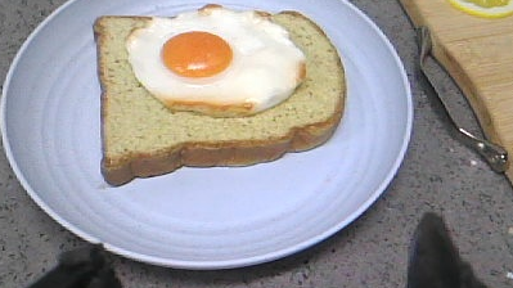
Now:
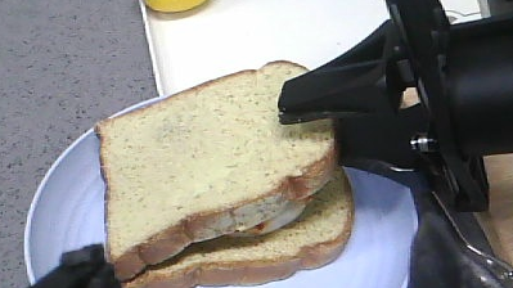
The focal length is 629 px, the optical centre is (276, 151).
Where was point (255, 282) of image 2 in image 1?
[242, 163]
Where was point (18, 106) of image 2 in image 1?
out of view
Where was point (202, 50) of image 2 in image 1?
out of view
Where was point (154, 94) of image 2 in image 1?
out of view
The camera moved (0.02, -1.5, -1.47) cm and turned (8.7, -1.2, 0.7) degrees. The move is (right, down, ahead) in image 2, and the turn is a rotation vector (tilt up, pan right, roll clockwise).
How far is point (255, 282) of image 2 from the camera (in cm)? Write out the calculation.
In image 1: (242, 163)
Lens distortion: small
With the camera's turn undone = (242, 163) rotated by (-8.7, 1.2, -0.7) degrees = (256, 260)
Shift in y = 260 - 282 = -22 px
Pixels from centre = 260 - 151 = 109 px
Depth = (focal length × move down - pixels from centre × move ahead) / shift = (629 × (-1.5) - 109 × (-1.47)) / (-22) = (-943.5 - (-160.23)) / (-22) = -783.27 / (-22) = 35.6 cm
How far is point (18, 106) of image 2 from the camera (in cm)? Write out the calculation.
In image 1: out of view, so can't triangulate
Depth ≈ 47.6 cm
